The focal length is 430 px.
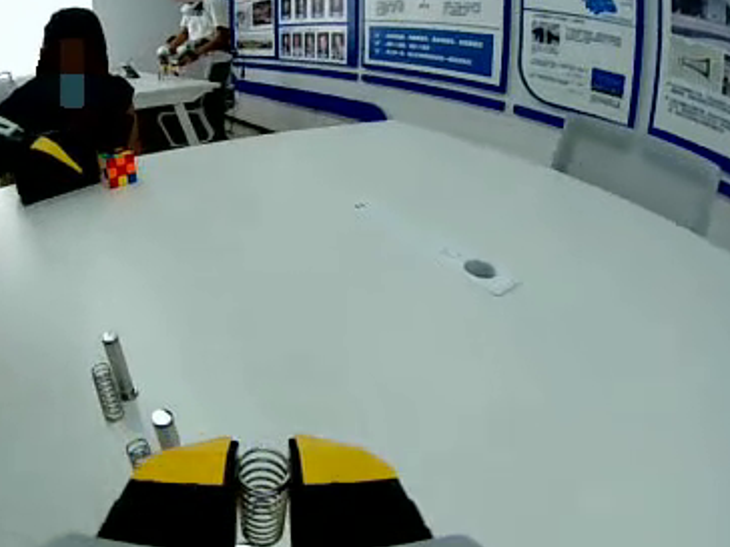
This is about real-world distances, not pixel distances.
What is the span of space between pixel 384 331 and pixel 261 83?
13.336ft

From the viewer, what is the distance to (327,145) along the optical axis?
91.5cm

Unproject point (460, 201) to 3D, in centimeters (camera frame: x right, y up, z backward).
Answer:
(15.7, 11.3, -67.0)

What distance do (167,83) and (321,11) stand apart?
57.69 inches

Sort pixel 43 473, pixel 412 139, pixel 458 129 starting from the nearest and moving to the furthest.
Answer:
pixel 43 473 → pixel 412 139 → pixel 458 129

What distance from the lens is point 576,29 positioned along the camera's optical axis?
63.97 inches

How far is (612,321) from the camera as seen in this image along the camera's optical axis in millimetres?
413

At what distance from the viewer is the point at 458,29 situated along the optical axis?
212.2 centimetres

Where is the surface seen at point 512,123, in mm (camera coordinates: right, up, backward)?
(840, 785, -2123)

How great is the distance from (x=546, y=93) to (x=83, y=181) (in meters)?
2.08

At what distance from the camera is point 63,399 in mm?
245

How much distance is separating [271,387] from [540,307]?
290 millimetres

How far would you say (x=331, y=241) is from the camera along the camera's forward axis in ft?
1.67

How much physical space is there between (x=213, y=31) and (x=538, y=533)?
2.84 m

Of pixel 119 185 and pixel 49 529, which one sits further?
pixel 119 185

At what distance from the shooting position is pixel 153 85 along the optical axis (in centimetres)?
208.1

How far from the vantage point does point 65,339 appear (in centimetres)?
29.9

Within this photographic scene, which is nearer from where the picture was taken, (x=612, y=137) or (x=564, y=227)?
(x=564, y=227)

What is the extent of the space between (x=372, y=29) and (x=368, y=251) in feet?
8.70

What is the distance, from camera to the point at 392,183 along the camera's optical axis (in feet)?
2.36

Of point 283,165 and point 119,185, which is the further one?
point 283,165

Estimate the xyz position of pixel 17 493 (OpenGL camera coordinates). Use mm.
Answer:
(-202, -147, -169)

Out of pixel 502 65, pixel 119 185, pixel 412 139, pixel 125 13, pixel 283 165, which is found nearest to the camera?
pixel 119 185
